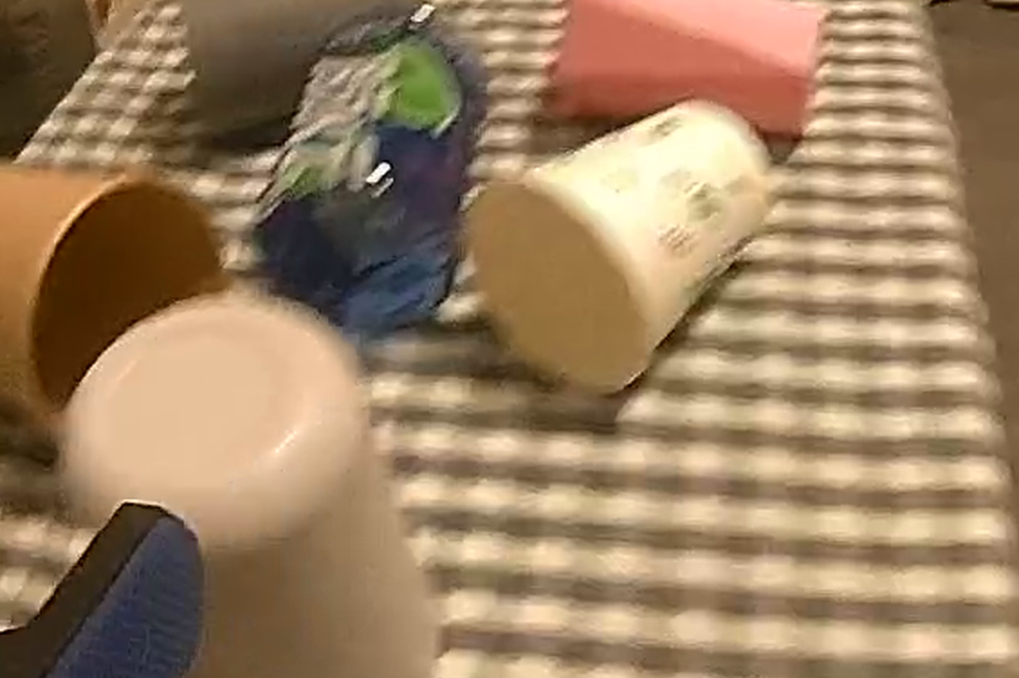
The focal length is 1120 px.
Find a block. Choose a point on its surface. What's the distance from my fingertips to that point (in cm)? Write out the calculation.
Where the fingertips would meet: at (639, 518), depth: about 12.9 cm
Block: at (684, 36), depth: about 40.9 cm
Forward = object depth - fingertip depth = 40.9 - 12.9 = 28.0 cm
Right of the fingertips: about 1.9 cm
Down from the fingertips: about -10.1 cm
Total distance = sqrt(forward^2 + right^2 + down^2) = sqrt(28.0^2 + 1.9^2 + (-10.1)^2) = 29.8 cm
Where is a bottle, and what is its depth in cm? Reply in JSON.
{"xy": [372, 174], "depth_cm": 32.8}
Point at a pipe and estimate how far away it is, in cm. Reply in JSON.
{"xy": [289, 27], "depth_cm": 42.1}
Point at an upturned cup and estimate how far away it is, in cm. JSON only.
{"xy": [255, 514], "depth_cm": 20.1}
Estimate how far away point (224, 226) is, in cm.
40.9
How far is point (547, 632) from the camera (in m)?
0.280
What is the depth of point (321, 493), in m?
0.210
